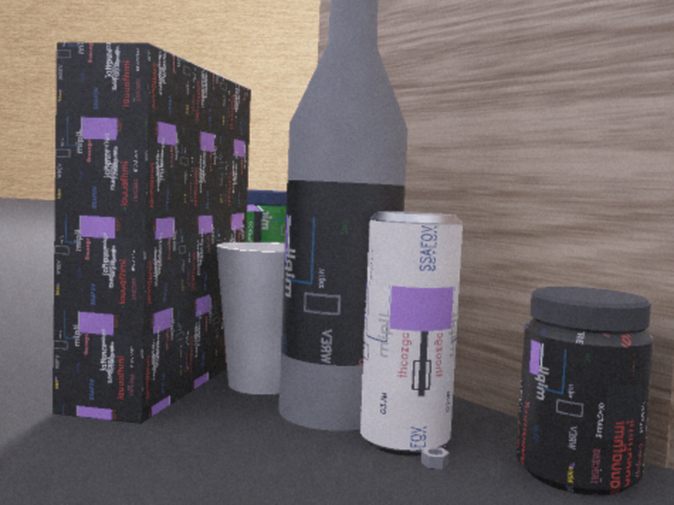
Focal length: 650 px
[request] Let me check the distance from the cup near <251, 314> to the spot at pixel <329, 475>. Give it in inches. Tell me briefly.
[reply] Close to 5.8 inches.
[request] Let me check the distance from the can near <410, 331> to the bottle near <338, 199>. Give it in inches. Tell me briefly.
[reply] Close to 3.5 inches.
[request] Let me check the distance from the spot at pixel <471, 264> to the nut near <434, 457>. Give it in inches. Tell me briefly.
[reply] Close to 6.1 inches.
